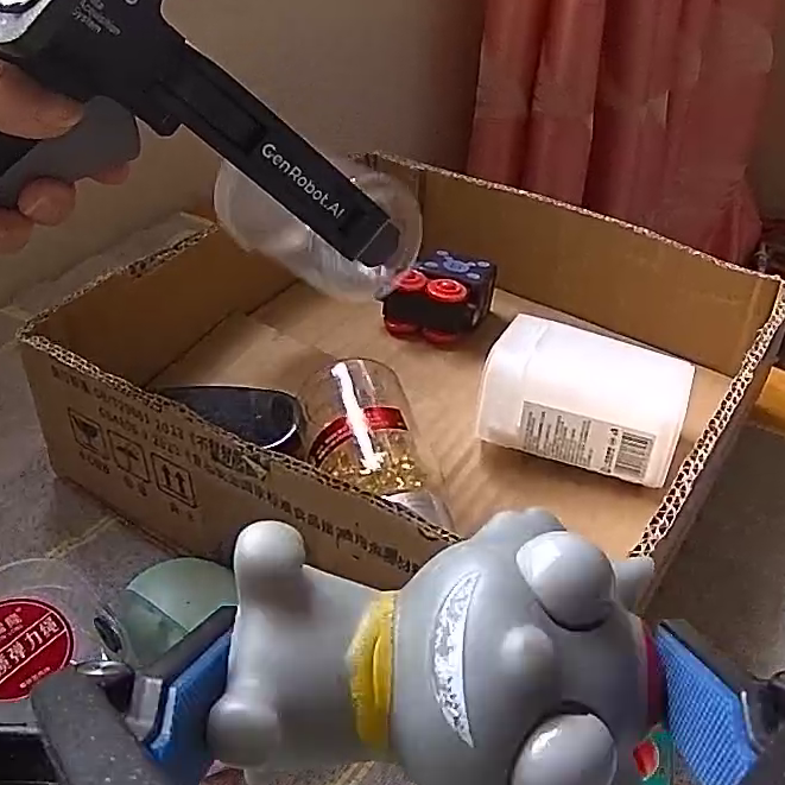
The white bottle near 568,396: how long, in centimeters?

It's 8.4 centimetres long.

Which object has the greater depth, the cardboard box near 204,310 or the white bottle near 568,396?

The cardboard box.

